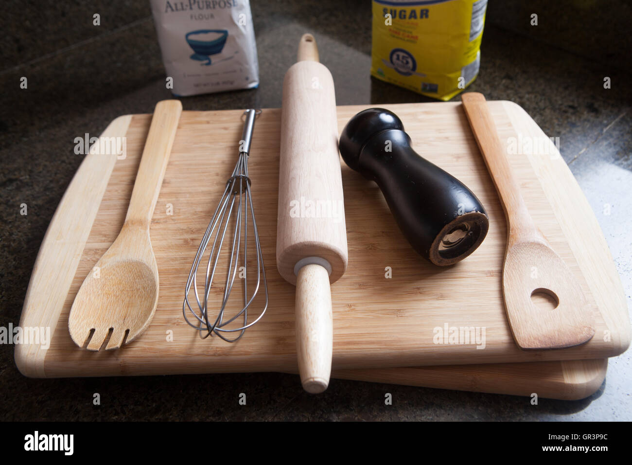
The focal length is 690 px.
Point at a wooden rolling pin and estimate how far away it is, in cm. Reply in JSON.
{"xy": [309, 208], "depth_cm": 52.4}
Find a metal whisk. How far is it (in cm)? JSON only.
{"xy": [216, 230], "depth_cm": 58.2}
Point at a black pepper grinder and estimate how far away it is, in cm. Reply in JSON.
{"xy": [414, 187], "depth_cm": 53.0}
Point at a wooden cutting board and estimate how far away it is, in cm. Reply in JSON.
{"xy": [365, 283], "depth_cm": 53.8}
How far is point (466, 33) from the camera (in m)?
0.694
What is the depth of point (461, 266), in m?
0.546
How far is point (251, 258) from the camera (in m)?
0.559
